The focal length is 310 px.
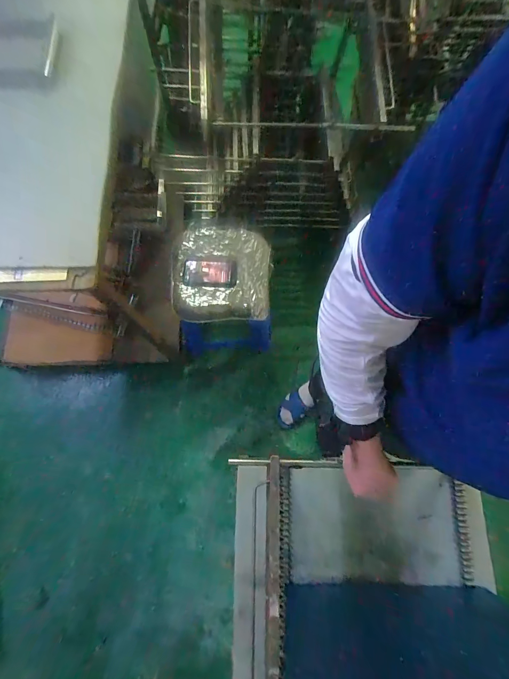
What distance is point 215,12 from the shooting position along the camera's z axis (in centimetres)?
88.3

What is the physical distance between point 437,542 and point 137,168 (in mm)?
1597

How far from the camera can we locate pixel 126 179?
4.313 ft

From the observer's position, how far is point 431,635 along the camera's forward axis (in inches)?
21.82

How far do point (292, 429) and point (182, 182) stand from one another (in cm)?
101.5

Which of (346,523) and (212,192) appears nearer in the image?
(346,523)

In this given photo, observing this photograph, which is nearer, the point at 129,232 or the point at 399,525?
the point at 399,525

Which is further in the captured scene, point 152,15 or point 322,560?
point 152,15

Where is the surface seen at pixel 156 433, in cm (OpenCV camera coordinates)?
(-38.0, 36.4, 120.4)

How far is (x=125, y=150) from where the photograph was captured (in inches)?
48.48

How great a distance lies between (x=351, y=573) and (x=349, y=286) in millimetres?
744

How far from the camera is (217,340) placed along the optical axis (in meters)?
1.24

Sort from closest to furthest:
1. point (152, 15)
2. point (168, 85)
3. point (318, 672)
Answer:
point (318, 672) < point (152, 15) < point (168, 85)

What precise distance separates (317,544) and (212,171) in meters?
1.13

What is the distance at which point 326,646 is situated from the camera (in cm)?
52.1

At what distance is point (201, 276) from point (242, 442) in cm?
68.3

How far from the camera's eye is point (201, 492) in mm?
1204

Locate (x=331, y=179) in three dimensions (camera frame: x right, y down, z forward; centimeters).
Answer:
(26.3, -54.4, 106.1)

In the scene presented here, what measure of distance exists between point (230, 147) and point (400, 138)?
1.650 ft

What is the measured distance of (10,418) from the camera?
45.14 inches

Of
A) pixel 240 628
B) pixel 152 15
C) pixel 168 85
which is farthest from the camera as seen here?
pixel 168 85

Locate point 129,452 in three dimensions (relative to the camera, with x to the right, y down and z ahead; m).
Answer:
(-0.464, 0.420, 1.161)

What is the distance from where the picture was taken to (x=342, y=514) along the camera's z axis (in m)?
0.79
